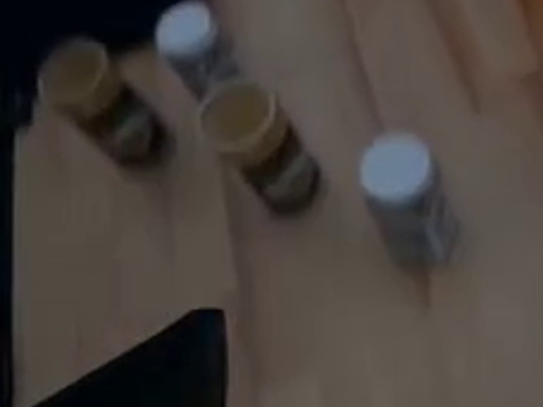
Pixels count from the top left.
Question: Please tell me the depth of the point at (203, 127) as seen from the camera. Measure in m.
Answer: 0.536

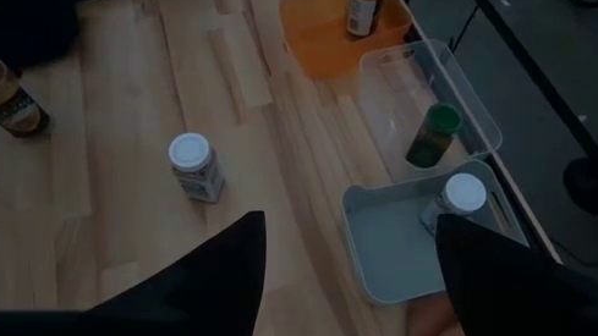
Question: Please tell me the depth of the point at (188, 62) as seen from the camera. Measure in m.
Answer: 0.650

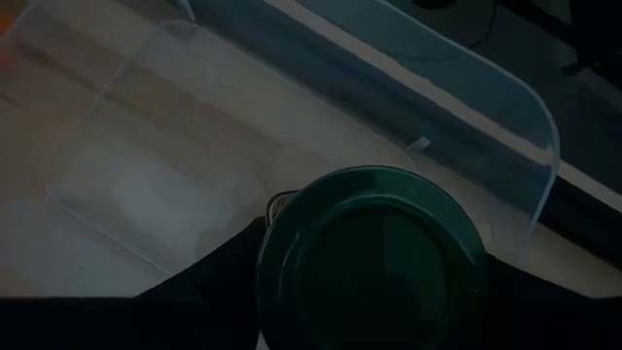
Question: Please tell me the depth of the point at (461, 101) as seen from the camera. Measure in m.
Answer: 0.138

